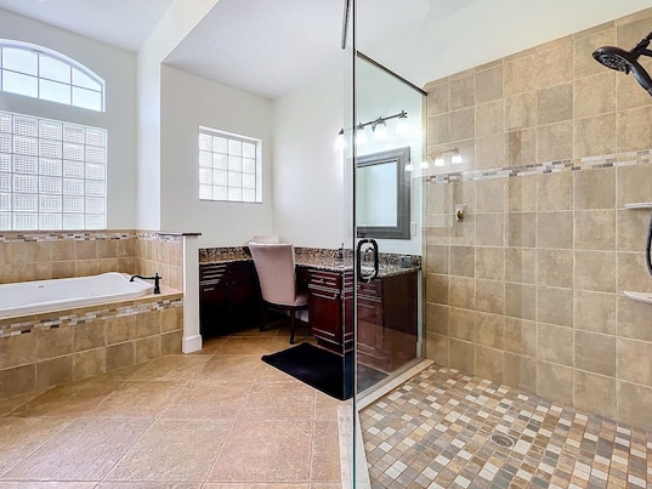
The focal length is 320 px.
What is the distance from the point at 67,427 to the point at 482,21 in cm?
371

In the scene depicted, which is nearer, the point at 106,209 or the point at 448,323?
the point at 448,323

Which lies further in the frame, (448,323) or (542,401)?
(448,323)

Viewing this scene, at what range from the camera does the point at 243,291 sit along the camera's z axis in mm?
3512

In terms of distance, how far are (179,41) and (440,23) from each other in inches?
88.2

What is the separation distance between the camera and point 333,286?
2.83m

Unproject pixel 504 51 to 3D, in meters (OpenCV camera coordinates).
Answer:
(1.22, -1.33, 2.10)

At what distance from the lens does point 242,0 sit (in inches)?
88.2

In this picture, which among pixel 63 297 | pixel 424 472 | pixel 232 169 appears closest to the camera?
pixel 424 472

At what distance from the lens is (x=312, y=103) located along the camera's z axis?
358 cm

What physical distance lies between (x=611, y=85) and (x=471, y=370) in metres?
1.97

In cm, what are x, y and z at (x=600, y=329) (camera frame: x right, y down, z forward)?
(157, 48, 185)

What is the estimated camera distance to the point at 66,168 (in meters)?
3.28

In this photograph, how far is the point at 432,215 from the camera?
252cm

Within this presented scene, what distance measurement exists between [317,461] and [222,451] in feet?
1.57

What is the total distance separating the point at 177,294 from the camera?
9.54 ft

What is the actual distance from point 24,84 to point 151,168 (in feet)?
4.38

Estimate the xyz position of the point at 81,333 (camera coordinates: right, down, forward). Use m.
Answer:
(-1.82, 0.65, 2.39)

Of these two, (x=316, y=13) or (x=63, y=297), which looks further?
(x=63, y=297)

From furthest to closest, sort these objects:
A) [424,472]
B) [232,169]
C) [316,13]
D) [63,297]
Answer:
[232,169]
[63,297]
[316,13]
[424,472]

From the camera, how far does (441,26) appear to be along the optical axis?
239 centimetres

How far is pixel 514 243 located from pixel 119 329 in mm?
3026

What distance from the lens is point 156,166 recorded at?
10.6 ft
